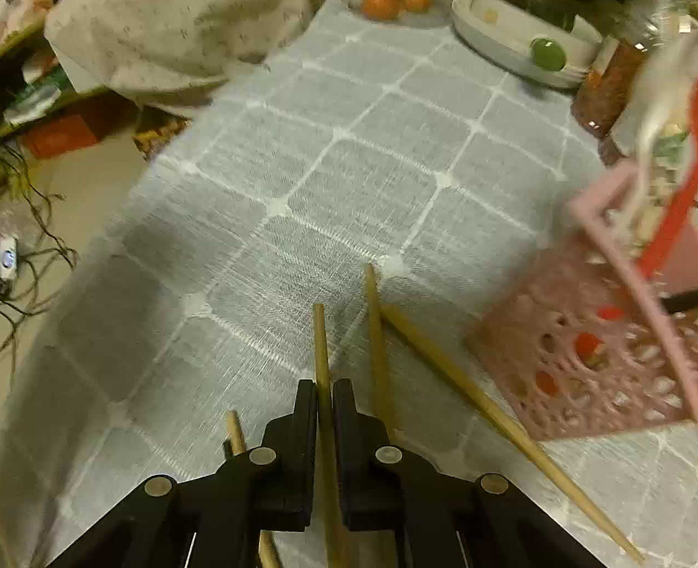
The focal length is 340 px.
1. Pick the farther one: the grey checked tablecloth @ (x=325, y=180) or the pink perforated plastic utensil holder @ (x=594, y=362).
grey checked tablecloth
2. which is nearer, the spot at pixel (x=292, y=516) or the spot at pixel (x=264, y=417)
spot at pixel (x=292, y=516)
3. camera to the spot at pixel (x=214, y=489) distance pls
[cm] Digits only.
6.0
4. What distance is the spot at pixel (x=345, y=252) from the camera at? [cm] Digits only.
17.0
